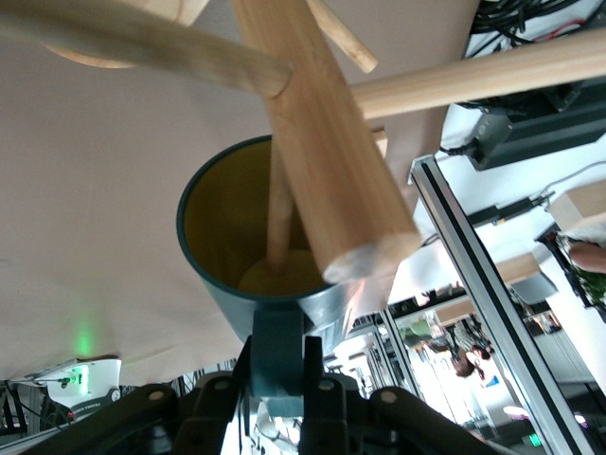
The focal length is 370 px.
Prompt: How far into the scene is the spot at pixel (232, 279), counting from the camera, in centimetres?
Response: 18.2 cm

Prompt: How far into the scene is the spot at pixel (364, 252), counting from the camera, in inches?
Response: 3.2 in

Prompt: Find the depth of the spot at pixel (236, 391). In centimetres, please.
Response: 11.6 cm

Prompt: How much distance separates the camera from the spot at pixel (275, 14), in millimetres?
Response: 105 mm

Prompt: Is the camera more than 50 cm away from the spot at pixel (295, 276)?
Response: No

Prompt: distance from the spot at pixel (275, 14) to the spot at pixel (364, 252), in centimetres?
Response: 7.5 cm

